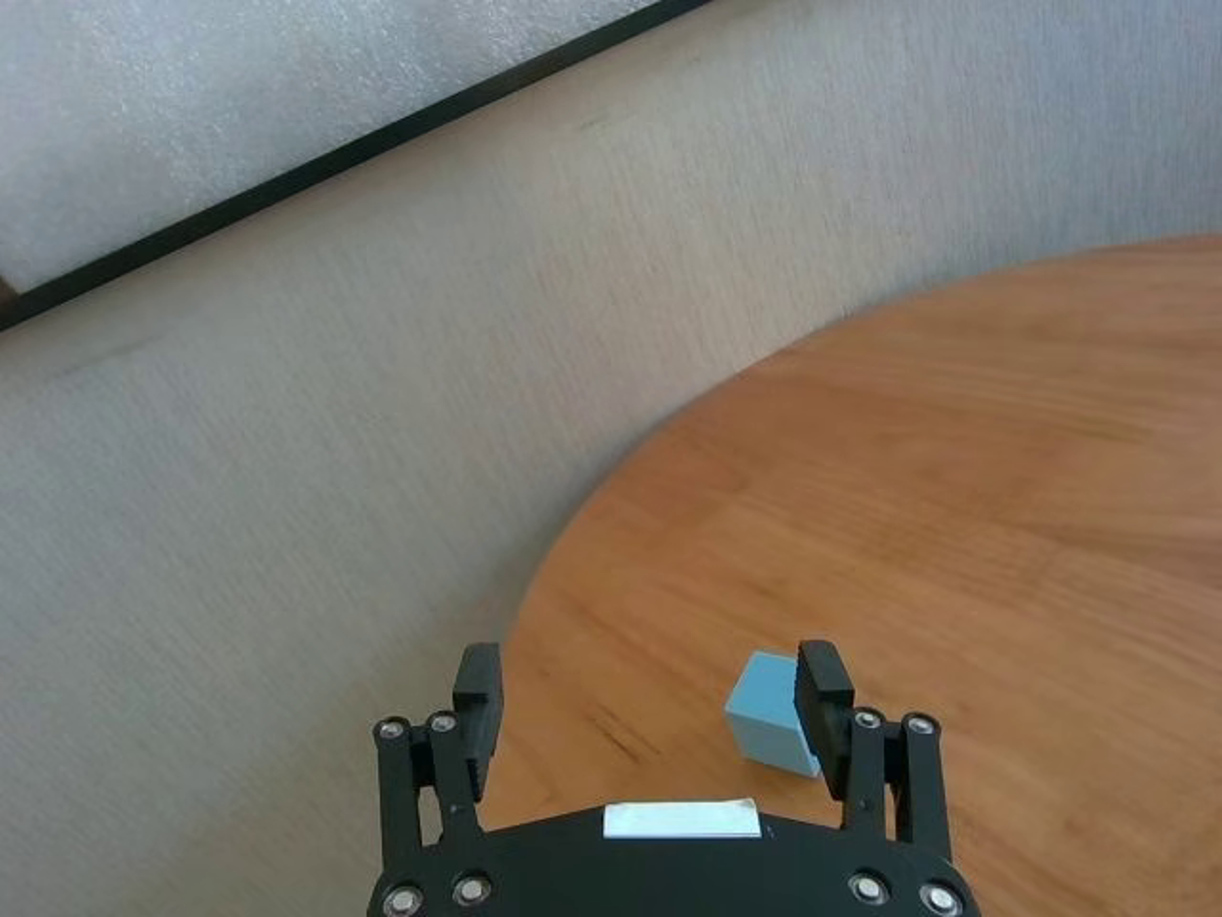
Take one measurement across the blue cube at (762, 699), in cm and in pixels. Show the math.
Real span ≈ 4.3 cm
Endpoints: (752, 653), (778, 767)
Apparent span = √((778 - 752)² + (767 - 653)²) = 117 px
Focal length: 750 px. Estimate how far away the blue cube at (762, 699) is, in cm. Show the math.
Distance from the camera = focal length · real span / apparent span = 750 · 4.3 / 117 = 27.6 cm
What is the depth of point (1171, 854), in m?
0.218
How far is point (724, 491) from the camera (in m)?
0.450
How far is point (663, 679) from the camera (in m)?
0.347
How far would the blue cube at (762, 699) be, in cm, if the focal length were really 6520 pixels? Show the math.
Distance from the camera = focal length · real span / apparent span = 6520 · 4.3 / 117 = 239.6 cm
